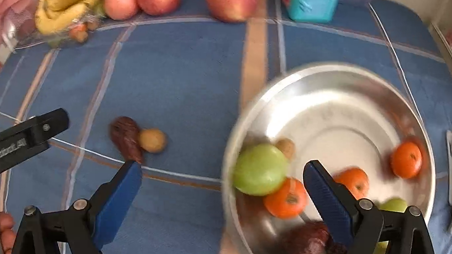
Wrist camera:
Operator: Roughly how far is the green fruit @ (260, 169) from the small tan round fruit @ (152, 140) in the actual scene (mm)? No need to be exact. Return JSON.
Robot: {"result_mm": 109}
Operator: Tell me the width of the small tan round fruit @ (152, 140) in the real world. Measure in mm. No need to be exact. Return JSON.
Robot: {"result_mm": 29}
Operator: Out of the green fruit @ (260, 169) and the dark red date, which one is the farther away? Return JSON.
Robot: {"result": "dark red date"}
